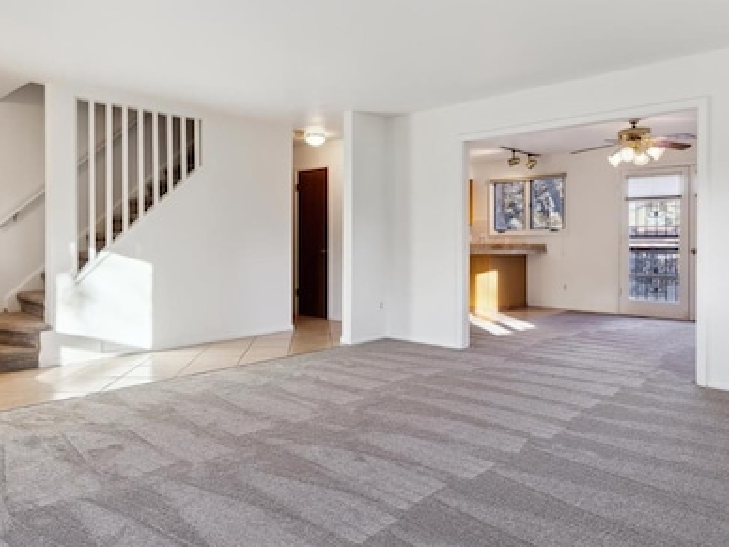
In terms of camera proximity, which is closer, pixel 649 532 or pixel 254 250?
pixel 649 532

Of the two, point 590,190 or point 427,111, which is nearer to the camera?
point 427,111

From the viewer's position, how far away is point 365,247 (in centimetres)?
600

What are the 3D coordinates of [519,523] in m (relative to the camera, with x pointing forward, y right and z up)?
(2.12, 0.57, -0.94)

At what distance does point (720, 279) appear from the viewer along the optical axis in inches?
168

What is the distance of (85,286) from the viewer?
4736 mm

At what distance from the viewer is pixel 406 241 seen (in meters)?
6.16

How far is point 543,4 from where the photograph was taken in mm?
3286

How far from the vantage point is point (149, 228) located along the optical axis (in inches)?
206

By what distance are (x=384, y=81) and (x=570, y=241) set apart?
5.77 meters

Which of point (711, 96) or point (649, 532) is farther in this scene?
point (711, 96)

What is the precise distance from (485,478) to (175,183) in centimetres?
445

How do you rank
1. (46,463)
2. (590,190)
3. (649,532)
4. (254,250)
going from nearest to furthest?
(649,532) < (46,463) < (254,250) < (590,190)

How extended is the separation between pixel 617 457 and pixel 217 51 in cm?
360

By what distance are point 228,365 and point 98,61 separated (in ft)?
8.94

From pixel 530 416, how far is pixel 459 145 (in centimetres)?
316

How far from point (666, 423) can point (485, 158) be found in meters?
7.21

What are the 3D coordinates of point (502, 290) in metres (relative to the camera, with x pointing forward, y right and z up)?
(9.33, 2.27, -0.28)

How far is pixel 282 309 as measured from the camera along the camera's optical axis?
6.68 metres

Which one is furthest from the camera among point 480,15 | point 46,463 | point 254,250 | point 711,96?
point 254,250

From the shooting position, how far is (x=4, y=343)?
4.54 meters

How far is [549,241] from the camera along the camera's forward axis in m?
9.63

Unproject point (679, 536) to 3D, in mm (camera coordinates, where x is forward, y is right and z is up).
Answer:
(2089, 1121, -947)
